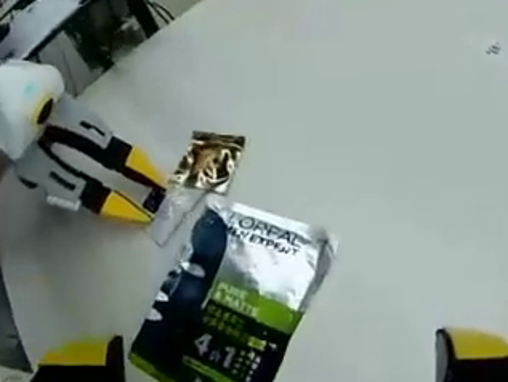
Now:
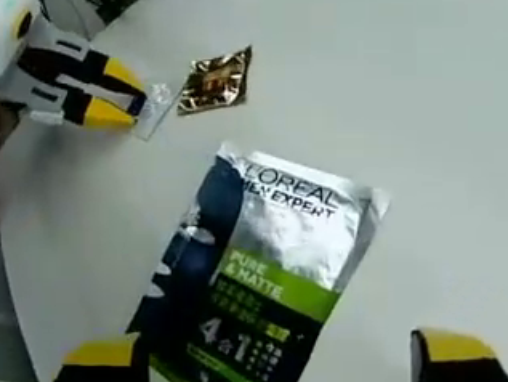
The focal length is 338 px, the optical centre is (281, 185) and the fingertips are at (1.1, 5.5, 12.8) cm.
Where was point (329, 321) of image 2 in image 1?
[295, 334]
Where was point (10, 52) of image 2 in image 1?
[30, 136]
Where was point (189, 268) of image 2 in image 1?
[184, 296]
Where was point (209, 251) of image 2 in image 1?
[200, 282]
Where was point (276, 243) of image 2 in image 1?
[254, 274]
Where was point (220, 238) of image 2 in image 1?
[209, 272]
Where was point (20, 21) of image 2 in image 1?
[40, 108]
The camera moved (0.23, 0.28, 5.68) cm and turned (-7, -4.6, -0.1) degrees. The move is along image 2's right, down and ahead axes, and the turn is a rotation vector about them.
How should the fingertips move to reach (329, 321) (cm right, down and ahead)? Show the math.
Match in image 1: (295, 334)
Lens distortion: too large to triangulate
Depth: about 16.3 cm
Right of the camera: about 2.5 cm
Down from the camera: about 7.0 cm
From the fingertips = (right, down, depth) - fingertips = (2.5, 7.0, 16.3) - (1.1, 5.5, 12.8) = (1.4, 1.5, 3.5) cm
Between the fingers? no
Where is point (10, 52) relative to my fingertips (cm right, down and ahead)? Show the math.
Match in image 1: (30, 136)
Lens distortion: too large to triangulate
Depth: about 17.7 cm
Right of the camera: about -20.3 cm
Down from the camera: about -10.0 cm
From the fingertips = (right, down, depth) - fingertips = (-20.3, -10.0, 17.7) - (1.1, 5.5, 12.8) = (-21.4, -15.5, 4.9) cm
Between the fingers? no
